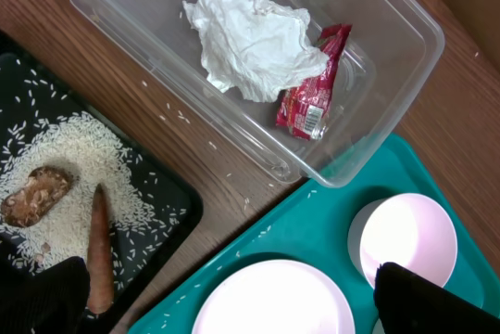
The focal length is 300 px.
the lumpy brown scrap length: 7.0 cm
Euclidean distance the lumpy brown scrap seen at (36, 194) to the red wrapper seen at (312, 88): 29.8 cm
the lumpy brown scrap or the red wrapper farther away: the red wrapper
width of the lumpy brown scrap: 3.3 cm
